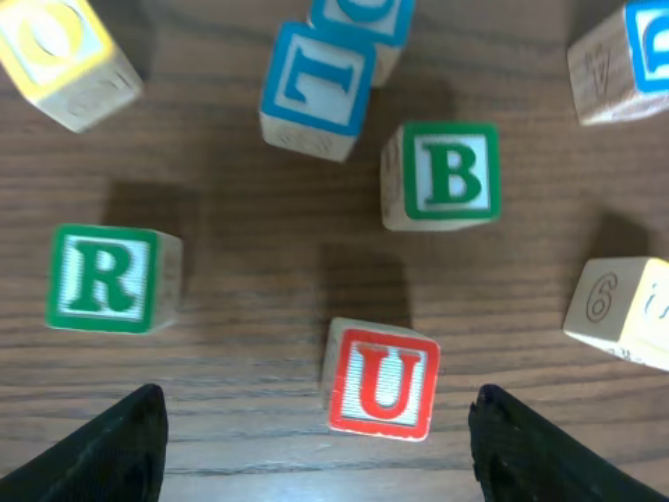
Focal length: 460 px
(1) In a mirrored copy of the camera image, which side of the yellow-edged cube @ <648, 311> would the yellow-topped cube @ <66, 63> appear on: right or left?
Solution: Right.
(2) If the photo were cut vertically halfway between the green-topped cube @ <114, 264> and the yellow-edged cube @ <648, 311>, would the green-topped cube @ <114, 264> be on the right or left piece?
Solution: Left.
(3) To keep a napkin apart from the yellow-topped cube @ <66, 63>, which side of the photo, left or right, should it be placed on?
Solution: Right.
